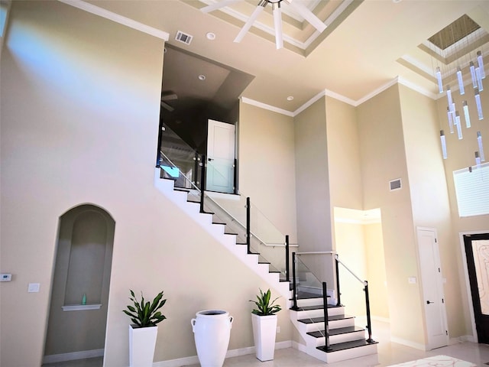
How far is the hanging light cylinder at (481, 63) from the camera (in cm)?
406.2
